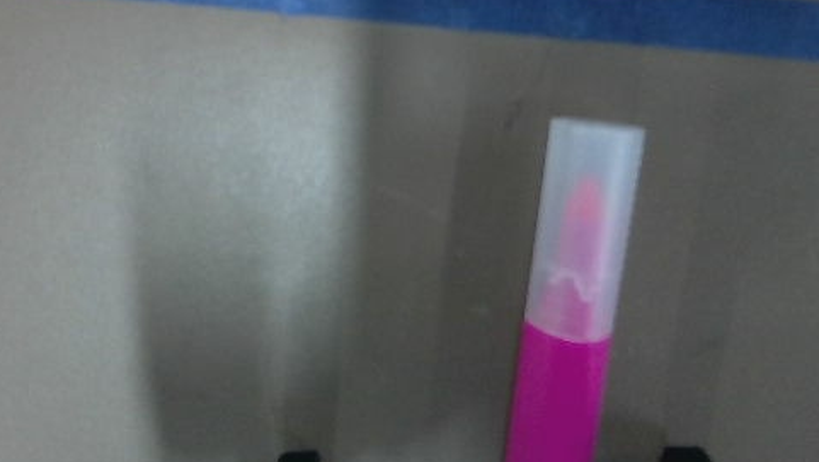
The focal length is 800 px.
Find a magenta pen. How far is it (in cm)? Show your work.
Position in the image: (591, 157)
Edges: (519, 361), (605, 373)
Apparent size = √((605 − 519)² + (373 − 361)²) = 87 px
True size ≈ 1.6 cm
Depth = focal length × true size / apparent size = 800 × 1.6 / 87 = 14.7 cm
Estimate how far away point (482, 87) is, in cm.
13.8
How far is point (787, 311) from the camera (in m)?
0.150
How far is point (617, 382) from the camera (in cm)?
15.3
